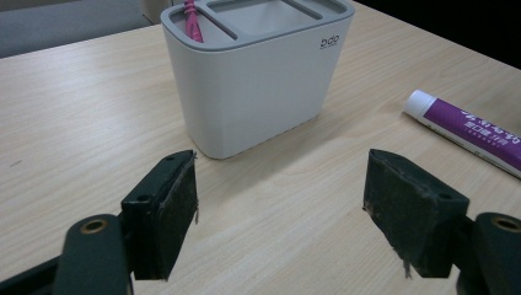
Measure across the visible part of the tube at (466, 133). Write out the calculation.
Real size ≈ 3.2 cm
Edges: (460, 145), (476, 116)
Apparent size = sqrt((476 - 460)^2 + (145 - 116)^2) = 33 px
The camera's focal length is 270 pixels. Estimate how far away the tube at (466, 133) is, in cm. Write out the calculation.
Depth = focal length * real size / apparent size = 270 * 3.2 / 33 = 26.2 cm
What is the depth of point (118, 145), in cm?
25.2
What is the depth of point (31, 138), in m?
0.25
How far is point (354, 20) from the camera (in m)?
0.50
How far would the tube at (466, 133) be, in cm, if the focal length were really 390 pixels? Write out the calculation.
Depth = focal length * real size / apparent size = 390 * 3.2 / 33 = 37.8 cm
